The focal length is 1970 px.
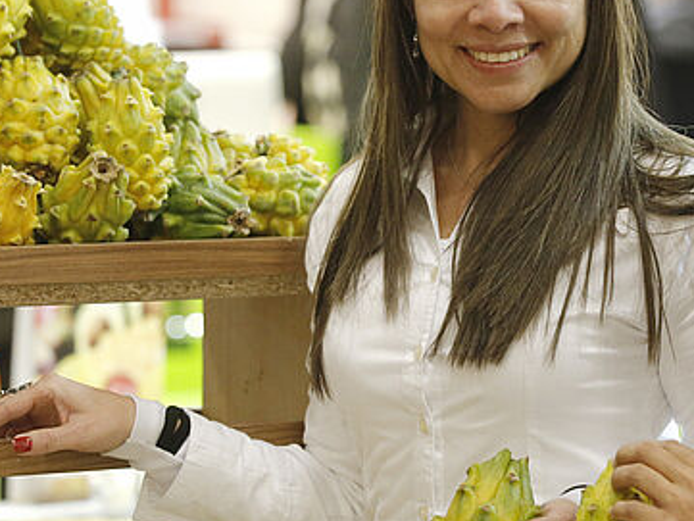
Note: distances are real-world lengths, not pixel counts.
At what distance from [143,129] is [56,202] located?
0.13 metres

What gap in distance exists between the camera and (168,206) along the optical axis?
2.24 m

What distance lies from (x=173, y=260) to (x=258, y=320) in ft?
1.21

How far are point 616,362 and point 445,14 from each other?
402 mm

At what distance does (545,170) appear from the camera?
6.75 feet

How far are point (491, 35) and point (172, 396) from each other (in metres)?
4.46

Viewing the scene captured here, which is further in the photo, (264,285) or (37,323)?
(37,323)

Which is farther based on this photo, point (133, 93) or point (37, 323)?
point (37, 323)

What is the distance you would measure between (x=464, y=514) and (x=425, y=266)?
38 centimetres

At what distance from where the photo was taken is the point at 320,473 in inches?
88.2

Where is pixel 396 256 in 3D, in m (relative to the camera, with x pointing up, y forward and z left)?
(0.00, 2.12, -0.05)

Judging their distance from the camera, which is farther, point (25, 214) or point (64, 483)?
point (64, 483)

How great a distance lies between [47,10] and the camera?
7.24ft

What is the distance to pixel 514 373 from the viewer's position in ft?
6.56

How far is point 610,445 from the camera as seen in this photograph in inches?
79.4

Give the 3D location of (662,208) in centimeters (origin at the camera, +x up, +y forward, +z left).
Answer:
(5, 203, -33)

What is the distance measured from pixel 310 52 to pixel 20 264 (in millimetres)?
6866

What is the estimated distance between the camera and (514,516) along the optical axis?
5.97ft

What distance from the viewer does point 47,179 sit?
7.04 ft

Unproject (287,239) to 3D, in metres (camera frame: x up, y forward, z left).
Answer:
(0.02, 2.25, 0.07)

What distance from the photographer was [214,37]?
37.7ft
